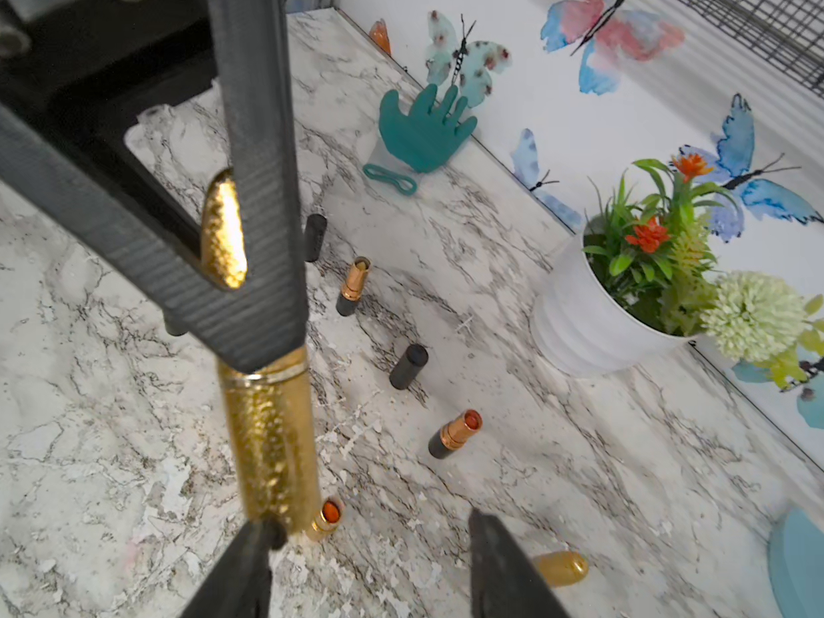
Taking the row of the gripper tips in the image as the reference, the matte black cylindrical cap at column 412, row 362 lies above it.
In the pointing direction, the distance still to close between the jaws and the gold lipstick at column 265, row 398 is 0.8 cm.
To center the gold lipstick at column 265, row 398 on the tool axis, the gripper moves 1.9 cm left and 3.0 cm up.
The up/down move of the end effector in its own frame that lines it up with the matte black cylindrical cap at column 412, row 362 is 12.5 cm down.
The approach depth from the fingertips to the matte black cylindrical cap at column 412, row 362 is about 24.2 cm.
